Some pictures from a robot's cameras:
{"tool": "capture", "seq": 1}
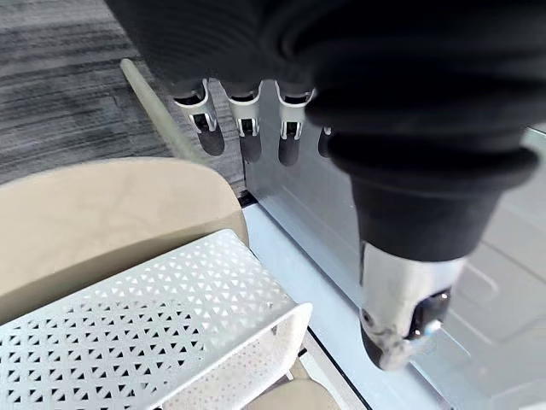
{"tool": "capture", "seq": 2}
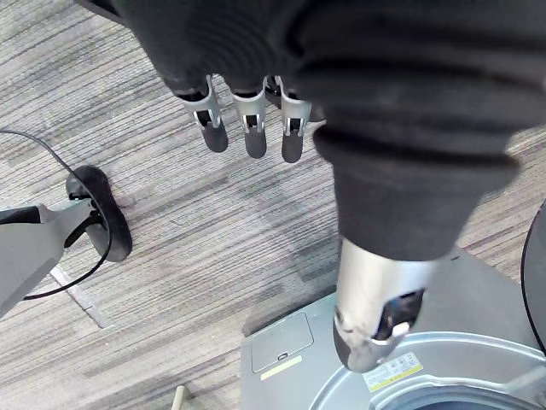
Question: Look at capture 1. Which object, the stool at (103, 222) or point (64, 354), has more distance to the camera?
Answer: the stool at (103, 222)

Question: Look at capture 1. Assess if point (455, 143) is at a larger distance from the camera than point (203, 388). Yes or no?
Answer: no

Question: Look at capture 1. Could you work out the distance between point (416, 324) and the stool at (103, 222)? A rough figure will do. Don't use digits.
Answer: ten inches

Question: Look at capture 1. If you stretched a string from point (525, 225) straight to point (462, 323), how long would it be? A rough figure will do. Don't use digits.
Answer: seven inches

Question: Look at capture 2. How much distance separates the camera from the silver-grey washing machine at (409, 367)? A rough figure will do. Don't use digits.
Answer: fifteen inches

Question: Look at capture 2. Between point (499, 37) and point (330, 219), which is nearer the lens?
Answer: point (499, 37)

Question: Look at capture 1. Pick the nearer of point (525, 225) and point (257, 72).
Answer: point (257, 72)

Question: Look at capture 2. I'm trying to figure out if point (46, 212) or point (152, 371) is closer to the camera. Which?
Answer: point (46, 212)

